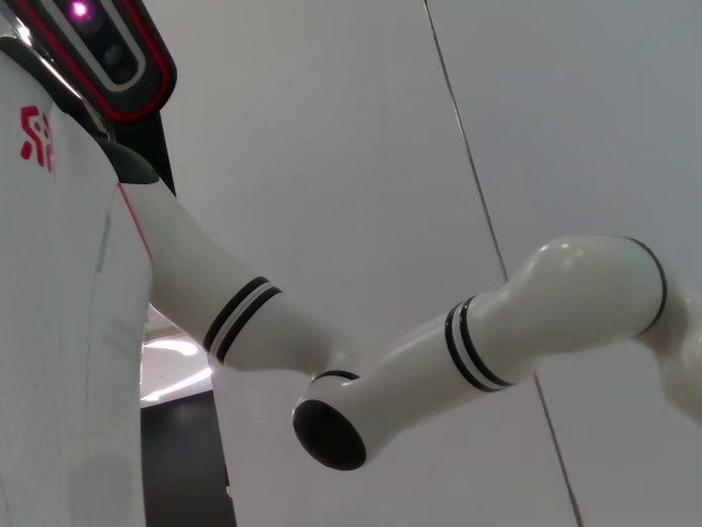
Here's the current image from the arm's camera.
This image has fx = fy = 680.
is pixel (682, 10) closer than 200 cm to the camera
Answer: yes
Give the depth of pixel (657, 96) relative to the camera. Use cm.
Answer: roughly 90.3 cm
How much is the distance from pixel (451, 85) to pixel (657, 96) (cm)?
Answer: roughly 27.0 cm
